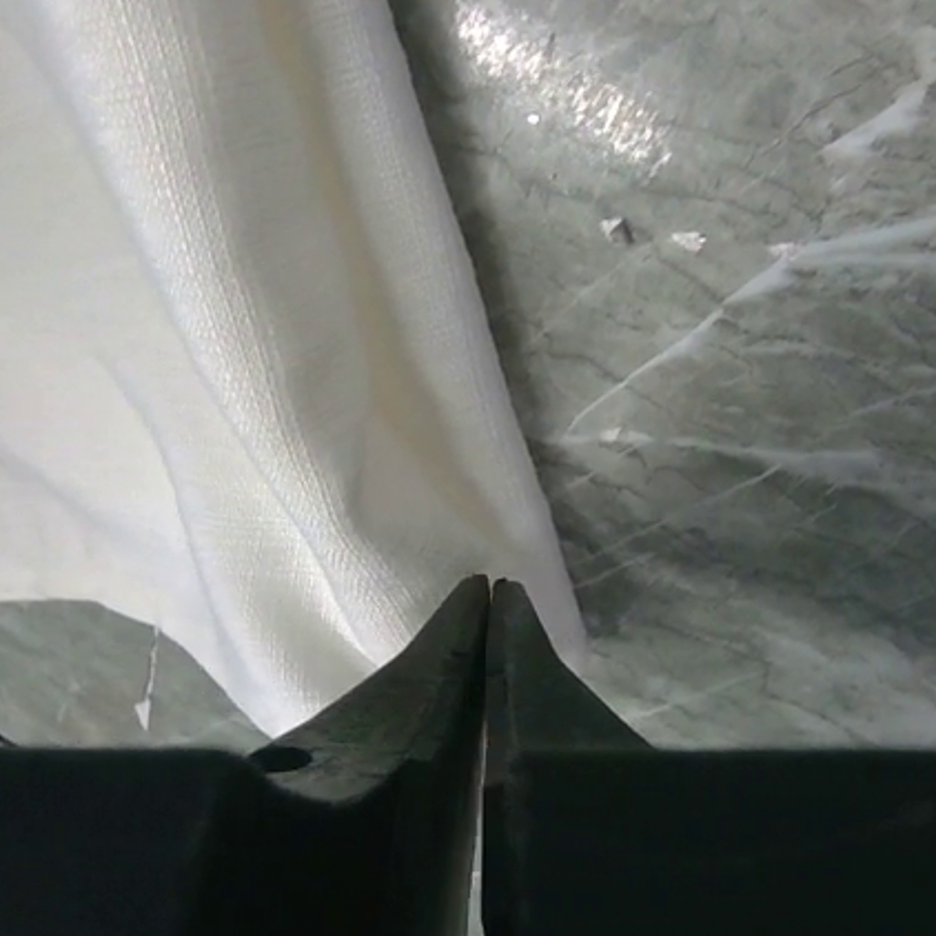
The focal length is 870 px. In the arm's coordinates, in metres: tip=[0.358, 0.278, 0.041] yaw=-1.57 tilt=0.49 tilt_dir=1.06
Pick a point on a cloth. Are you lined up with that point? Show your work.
Cloth: at (145, 353)
Spot straight below the gripper: (526, 551)
Gap right in the picture: about -0.082 m
Gap up in the picture: about 0.023 m
Picture right, in the arm's axes = (cos(yaw), sin(yaw)) = (cos(-1.57), sin(-1.57)) = (0.001, -1.000)
Picture up, in the arm's axes = (-sin(yaw), cos(yaw)) = (1.000, 0.001)
Move = gap right * picture right + gap up * picture up = -0.082 * (0.001, -1.000) + 0.023 * (1.000, 0.001) = (0.023, 0.082) m
New position = tip + move = (0.358, 0.278) + (0.023, 0.082) = (0.381, 0.360) m
Distance to move = sqrt(0.023^2 + 0.082^2) = 0.085 m
Lined up (within 0.02 m)? 0.085 >= 0.02, so no
